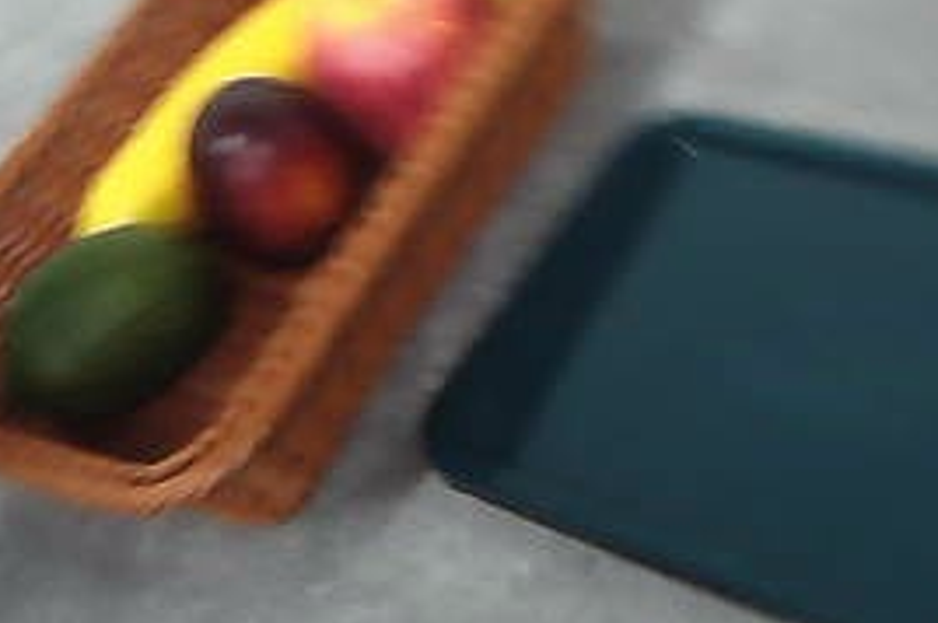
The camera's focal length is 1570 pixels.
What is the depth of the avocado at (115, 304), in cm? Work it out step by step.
Real span ≈ 6.5 cm
Endpoints: (115, 229), (115, 418)
Span in the image = 418 − 229 = 189 px
Depth = focal length × real span ÷ span in the image = 1570 × 6.5 ÷ 189 = 54.0 cm
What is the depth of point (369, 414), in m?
0.534
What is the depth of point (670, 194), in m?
0.543
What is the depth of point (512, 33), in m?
0.525
